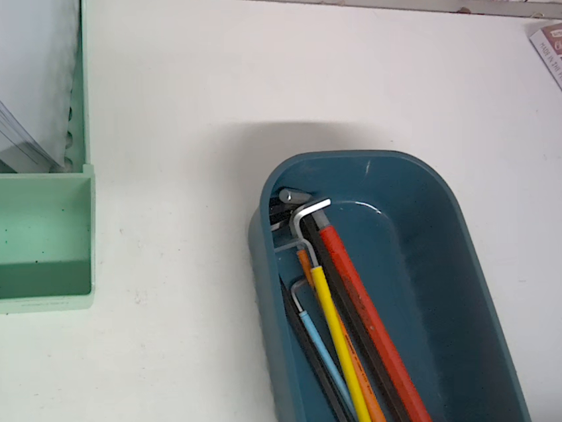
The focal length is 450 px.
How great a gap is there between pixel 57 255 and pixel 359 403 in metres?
0.251

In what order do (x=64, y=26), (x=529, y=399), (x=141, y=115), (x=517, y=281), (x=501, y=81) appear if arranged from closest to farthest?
(x=64, y=26)
(x=141, y=115)
(x=529, y=399)
(x=517, y=281)
(x=501, y=81)

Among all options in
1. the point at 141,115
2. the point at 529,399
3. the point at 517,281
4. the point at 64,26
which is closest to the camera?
the point at 64,26

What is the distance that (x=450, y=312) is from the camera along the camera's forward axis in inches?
15.72

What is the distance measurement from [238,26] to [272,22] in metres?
0.040

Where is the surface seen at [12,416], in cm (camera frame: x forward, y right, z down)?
(27.0, -18.2, 13.2)

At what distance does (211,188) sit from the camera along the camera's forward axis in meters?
0.389

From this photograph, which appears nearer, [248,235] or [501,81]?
[248,235]

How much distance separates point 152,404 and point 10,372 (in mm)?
104

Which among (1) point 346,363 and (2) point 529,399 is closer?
(1) point 346,363

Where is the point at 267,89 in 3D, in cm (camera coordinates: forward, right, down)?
(44.9, -1.7, -11.1)

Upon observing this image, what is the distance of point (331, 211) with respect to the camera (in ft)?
1.387

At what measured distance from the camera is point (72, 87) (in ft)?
1.179

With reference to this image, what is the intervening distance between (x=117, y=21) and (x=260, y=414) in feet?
1.160

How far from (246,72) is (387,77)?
0.158 meters

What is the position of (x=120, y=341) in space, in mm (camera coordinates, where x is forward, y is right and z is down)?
(315, -120, 92)

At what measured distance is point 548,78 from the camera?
60.6cm

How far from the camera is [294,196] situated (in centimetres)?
38.8

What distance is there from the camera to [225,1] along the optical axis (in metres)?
0.471

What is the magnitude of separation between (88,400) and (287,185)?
0.218 m

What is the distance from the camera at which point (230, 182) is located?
398mm

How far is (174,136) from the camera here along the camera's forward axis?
39.2 centimetres

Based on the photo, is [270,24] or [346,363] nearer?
[346,363]
